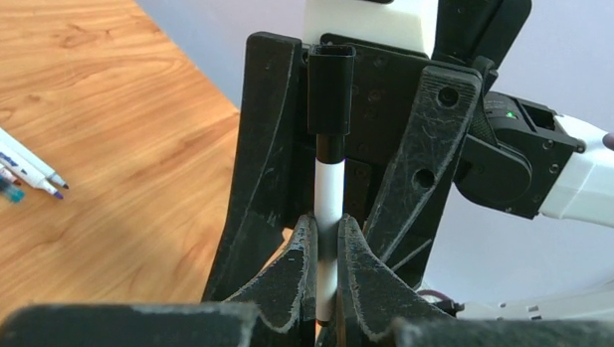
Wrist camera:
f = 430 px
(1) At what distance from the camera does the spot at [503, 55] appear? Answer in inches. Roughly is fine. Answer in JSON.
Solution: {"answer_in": 9}
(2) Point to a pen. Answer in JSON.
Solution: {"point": [329, 194]}
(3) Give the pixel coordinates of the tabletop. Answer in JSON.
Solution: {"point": [55, 53]}
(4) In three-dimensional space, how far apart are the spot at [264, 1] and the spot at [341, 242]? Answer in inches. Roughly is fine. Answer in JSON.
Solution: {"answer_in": 23}
